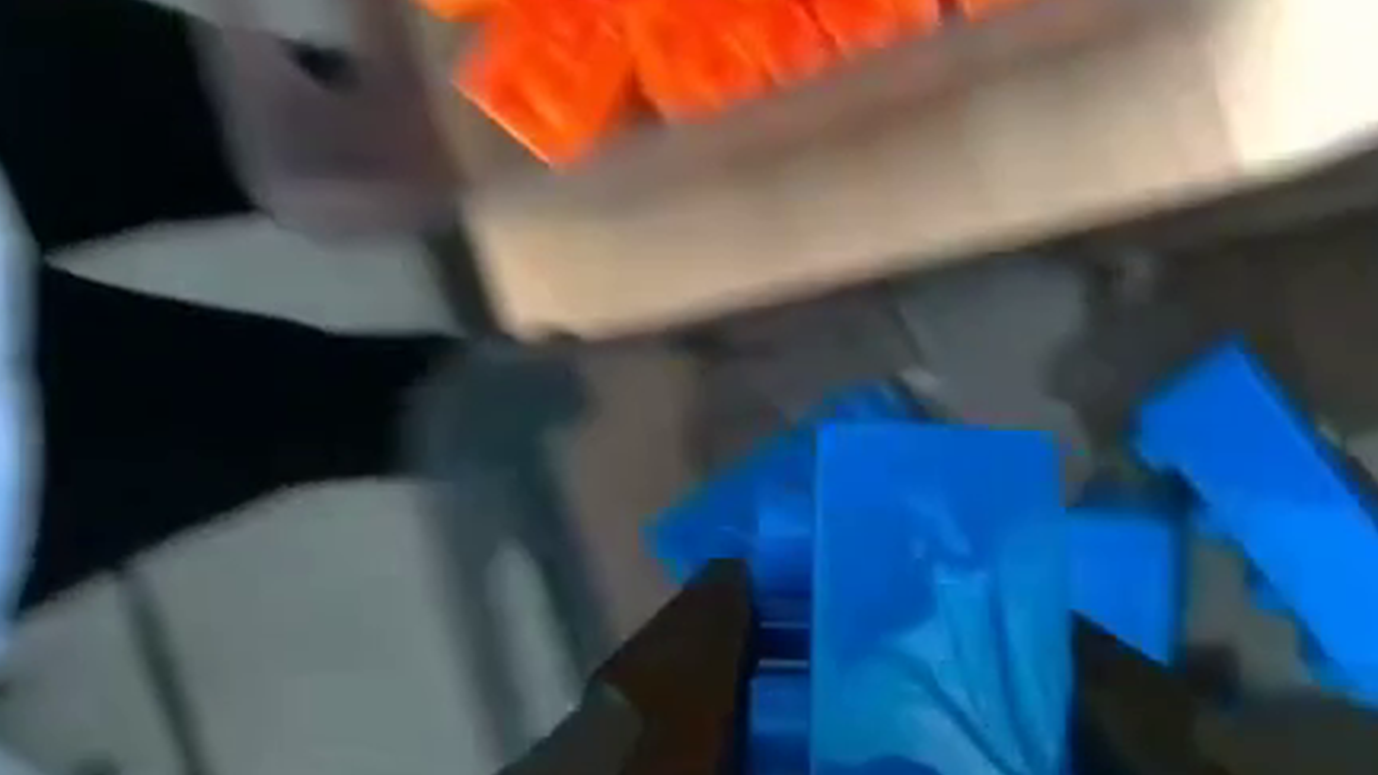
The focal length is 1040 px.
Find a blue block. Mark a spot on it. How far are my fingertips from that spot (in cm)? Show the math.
Where the fingertips would meet: pixel (892, 604), depth ≈ 10.9 cm
Blue block: pixel (1226, 435), depth ≈ 17.8 cm
Ahead = object depth − fingertip depth = 17.8 − 10.9 = 6.9 cm
Right of the fingertips ≈ 6.4 cm
Down from the fingertips ≈ -1.7 cm
Distance = √(ahead² + right² + down²) = √(6.9² + 6.4² + (-1.7)²) = 9.6 cm
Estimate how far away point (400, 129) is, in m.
0.248
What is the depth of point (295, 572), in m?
1.170
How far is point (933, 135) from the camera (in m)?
0.225
